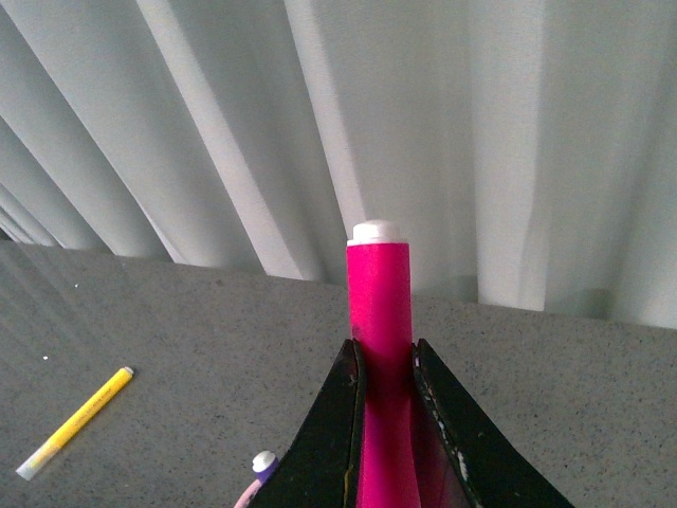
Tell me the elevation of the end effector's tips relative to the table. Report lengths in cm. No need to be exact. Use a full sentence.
To bring its tips level with the table, the hand must descend 27 cm.

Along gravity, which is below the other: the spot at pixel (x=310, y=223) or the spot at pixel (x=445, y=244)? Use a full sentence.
Of the spot at pixel (x=310, y=223) and the spot at pixel (x=445, y=244), the spot at pixel (x=445, y=244) is lower.

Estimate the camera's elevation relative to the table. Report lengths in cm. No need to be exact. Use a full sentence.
The lens's height over the table is 36 cm.

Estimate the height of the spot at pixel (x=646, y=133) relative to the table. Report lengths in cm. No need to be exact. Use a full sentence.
The spot at pixel (x=646, y=133) is 17 cm above the table.

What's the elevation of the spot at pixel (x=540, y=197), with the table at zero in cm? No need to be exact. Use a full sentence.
Measured up from the table, the spot at pixel (x=540, y=197) is at 15 cm.

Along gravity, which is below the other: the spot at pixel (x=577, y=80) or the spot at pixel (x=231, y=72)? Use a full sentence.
Of the spot at pixel (x=577, y=80) and the spot at pixel (x=231, y=72), the spot at pixel (x=577, y=80) is lower.

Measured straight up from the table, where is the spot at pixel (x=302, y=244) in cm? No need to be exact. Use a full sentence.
Measured up from the table, the spot at pixel (x=302, y=244) is at 5 cm.

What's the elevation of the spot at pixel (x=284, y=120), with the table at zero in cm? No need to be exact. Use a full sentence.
Measured up from the table, the spot at pixel (x=284, y=120) is at 20 cm.

